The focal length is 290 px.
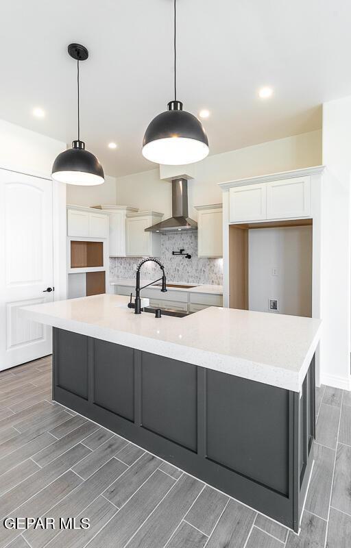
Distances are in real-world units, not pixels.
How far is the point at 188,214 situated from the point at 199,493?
3.94 m

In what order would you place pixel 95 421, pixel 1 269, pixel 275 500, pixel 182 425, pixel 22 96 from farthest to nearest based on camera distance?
pixel 1 269 → pixel 22 96 → pixel 95 421 → pixel 182 425 → pixel 275 500

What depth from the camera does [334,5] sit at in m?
1.86

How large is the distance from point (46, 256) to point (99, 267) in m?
1.36

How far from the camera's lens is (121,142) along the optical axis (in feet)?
13.3

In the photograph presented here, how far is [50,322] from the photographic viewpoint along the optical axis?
7.30 ft

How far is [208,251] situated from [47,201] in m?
2.33

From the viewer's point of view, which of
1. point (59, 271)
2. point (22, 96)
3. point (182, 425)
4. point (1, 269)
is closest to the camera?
point (182, 425)

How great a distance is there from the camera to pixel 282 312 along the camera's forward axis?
3.96 m

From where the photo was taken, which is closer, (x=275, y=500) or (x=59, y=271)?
(x=275, y=500)

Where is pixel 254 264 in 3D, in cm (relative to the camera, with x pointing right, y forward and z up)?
(115, 418, 14)

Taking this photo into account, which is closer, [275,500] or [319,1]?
[275,500]

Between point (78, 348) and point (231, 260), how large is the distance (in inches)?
84.9

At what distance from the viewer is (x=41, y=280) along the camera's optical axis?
3.82 metres

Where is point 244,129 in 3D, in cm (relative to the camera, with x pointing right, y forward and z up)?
(86, 362, 182)

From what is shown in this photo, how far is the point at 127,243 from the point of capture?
5332mm

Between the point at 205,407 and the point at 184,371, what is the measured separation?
23cm

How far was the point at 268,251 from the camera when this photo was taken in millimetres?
4039

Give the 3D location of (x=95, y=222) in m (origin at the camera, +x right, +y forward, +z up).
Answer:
(-1.35, 4.87, 0.86)

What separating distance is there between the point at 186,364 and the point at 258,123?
3055 mm

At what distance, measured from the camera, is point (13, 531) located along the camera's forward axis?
4.81 feet

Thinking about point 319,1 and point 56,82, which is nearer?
point 319,1

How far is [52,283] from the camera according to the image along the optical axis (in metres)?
3.95
